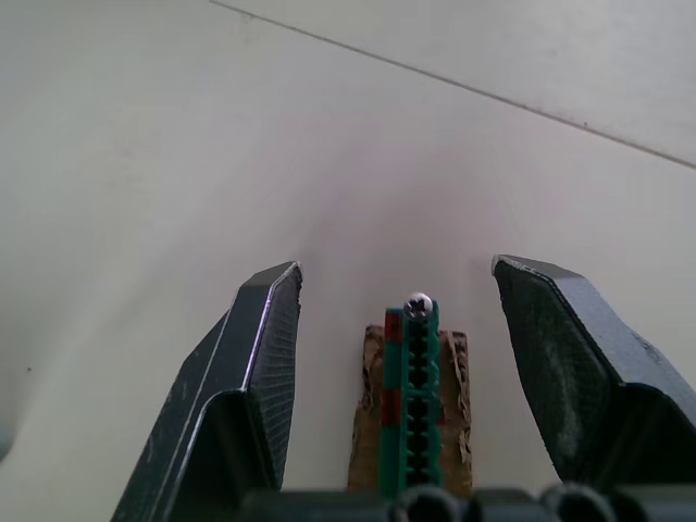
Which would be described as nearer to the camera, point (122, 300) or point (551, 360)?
point (551, 360)

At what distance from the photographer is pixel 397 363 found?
0.085 m

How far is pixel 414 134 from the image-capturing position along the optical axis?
13.6 cm

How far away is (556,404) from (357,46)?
0.141 meters

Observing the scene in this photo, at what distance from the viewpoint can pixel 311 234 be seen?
11.8cm

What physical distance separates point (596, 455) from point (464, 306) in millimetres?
44

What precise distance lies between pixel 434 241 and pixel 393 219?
0.044ft

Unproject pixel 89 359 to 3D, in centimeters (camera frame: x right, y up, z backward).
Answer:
(-6.4, -2.5, -10.5)

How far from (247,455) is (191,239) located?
2.85 inches

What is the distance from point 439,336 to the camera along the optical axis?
93 mm

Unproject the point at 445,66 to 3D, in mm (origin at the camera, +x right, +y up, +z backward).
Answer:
(35, 68, -150)

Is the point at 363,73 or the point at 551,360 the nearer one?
the point at 551,360

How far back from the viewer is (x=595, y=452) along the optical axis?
0.063m

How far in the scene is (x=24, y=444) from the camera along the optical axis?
0.096 metres

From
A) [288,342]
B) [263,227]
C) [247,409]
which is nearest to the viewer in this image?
[247,409]

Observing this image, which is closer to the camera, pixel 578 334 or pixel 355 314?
pixel 578 334

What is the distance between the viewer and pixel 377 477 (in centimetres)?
8.4

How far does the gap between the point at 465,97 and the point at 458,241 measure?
0.059 m

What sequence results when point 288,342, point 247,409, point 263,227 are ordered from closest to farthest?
point 247,409, point 288,342, point 263,227

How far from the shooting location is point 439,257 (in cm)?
11.1

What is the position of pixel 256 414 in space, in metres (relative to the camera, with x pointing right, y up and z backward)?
(-0.013, -0.023, -0.062)

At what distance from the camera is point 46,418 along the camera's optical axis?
0.323 feet

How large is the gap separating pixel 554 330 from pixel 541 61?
116mm
